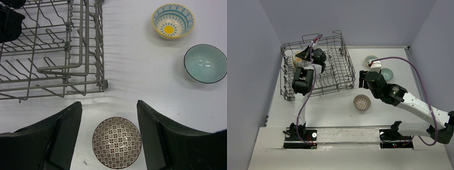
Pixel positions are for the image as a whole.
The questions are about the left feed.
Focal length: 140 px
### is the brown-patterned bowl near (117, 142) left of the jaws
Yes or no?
No.

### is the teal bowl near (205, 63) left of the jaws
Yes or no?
No.

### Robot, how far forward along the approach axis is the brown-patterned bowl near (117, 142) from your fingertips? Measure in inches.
The axial distance from the jaws to the brown-patterned bowl near (117, 142) is 1.6 inches.

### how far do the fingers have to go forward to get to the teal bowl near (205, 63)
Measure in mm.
The forward offset of the teal bowl near (205, 63) from the gripper's fingertips along the gripper's axis is 224 millimeters.

